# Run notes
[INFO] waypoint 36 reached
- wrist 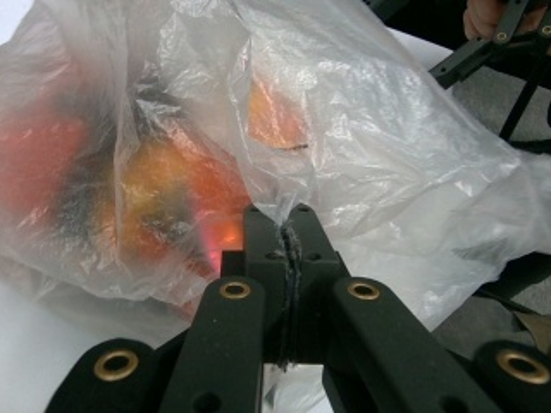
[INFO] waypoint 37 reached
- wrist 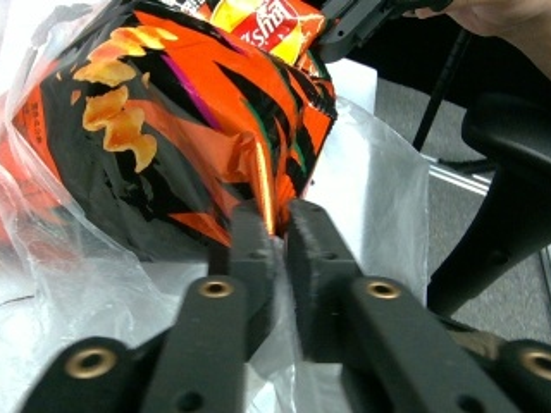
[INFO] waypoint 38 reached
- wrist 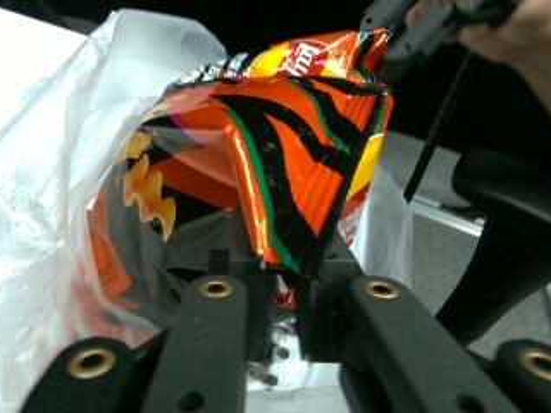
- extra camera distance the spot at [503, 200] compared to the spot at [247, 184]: 10.5 inches
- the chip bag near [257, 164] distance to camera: 3.9 inches
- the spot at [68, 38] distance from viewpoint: 16.3 inches
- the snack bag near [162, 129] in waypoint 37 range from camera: 4.9 inches
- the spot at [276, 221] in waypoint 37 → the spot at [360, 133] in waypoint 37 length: 9.5 inches
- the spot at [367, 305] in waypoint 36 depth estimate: 2.8 inches
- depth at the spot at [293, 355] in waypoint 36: 3.3 inches
